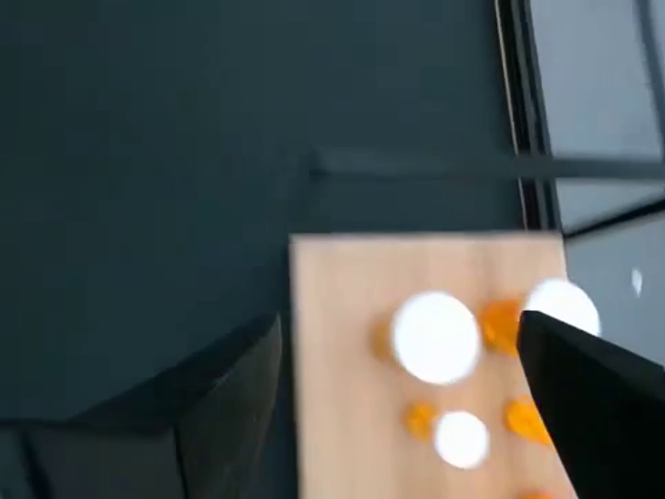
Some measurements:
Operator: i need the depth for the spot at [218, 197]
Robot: Roughly 331 mm.
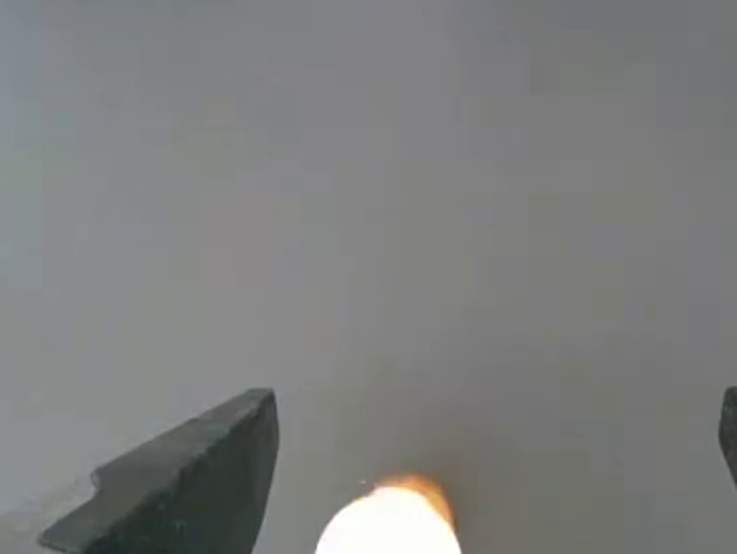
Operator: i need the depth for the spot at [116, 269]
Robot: Roughly 297 mm.
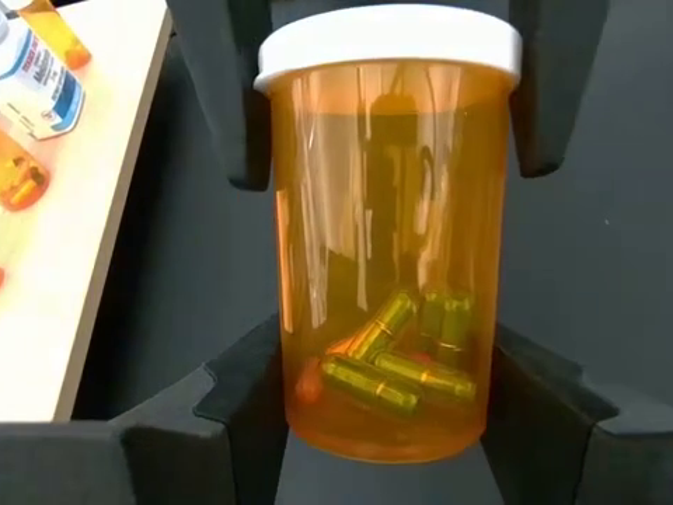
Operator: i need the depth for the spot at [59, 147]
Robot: Roughly 319 mm.
